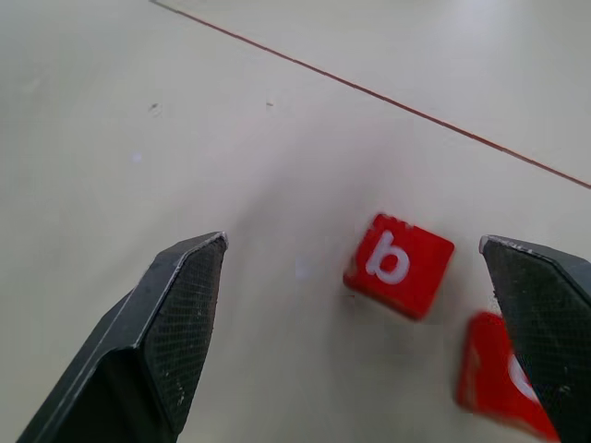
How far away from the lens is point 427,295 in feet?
0.400

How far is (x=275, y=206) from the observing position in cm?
15.6

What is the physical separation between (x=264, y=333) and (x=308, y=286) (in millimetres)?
24

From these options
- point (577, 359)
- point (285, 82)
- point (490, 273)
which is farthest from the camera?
point (285, 82)

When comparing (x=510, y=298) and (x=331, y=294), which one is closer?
(x=510, y=298)

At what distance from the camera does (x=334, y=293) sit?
133mm

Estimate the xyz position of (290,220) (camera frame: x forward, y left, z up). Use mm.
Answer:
(152, 0, 1)

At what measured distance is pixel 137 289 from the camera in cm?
6.8

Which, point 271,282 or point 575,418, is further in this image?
point 271,282

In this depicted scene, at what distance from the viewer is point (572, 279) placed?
68mm

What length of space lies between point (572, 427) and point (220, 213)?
0.419 ft

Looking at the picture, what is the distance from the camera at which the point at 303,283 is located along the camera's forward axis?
13.6 cm

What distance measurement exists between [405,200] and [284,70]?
107 millimetres

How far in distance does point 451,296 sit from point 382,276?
0.026 meters

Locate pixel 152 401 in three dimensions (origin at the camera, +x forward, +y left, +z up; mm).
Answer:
(61, 24, -31)

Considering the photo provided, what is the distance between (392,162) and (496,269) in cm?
8.2

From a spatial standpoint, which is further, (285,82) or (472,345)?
(285,82)

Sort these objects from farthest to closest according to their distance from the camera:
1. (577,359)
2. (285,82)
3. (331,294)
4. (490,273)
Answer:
(285,82) > (331,294) > (490,273) > (577,359)

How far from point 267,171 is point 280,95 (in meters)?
0.053

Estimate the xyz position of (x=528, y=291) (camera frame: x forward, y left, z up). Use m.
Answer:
(0.080, -0.053, -0.016)

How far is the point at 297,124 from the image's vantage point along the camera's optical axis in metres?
0.183

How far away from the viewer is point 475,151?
6.62 inches

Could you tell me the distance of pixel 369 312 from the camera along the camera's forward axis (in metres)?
0.129
